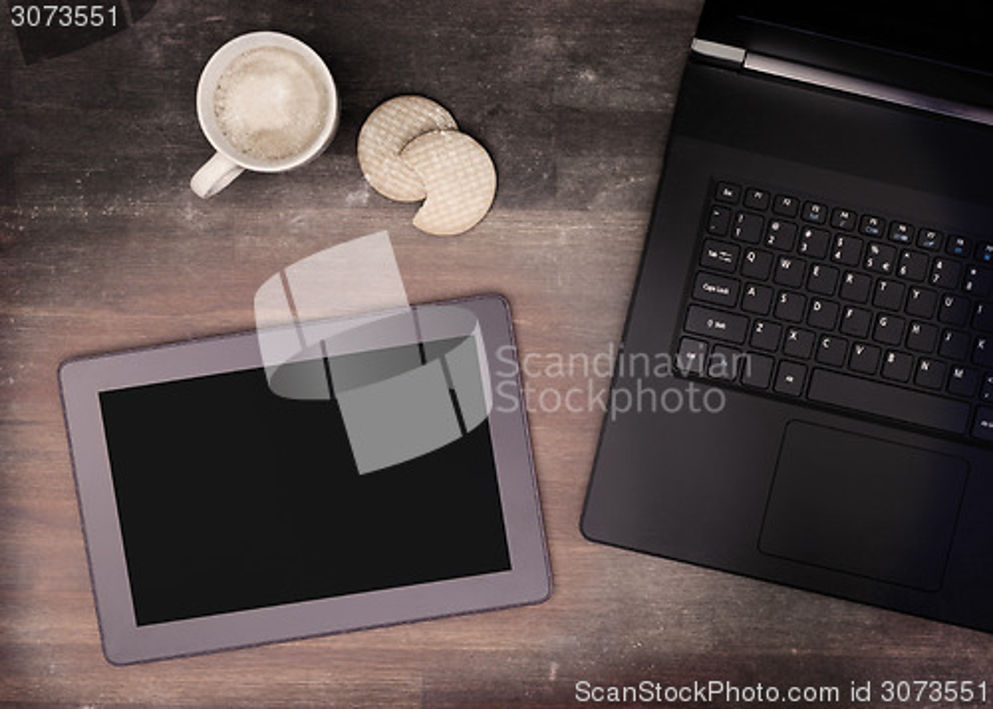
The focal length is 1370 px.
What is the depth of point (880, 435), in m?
0.771
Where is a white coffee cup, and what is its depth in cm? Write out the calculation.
Location: (263, 108)
Endpoints: (199, 195), (306, 46)
Span in the image = √((306 - 199)² + (195 - 46)²) = 183 px
Real span ≈ 10.3 cm
Depth = focal length × real span / span in the image = 1370 × 10.3 / 183 = 77.1 cm
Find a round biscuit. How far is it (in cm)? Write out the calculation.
Location: (451, 181)
Endpoints: (443, 132), (459, 233)
Span in the image = √((459 - 443)² + (233 - 132)²) = 102 px
Real span ≈ 5.9 cm
Depth = focal length × real span / span in the image = 1370 × 5.9 / 102 = 79.2 cm
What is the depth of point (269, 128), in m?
0.773
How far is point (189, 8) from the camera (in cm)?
80.1
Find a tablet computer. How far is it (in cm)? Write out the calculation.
Location: (306, 479)
Endpoints: (84, 511), (529, 447)
Span in the image = √((529 - 84)² + (511 - 447)²) = 450 px
Real span ≈ 25.7 cm
Depth = focal length × real span / span in the image = 1370 × 25.7 / 450 = 78.2 cm
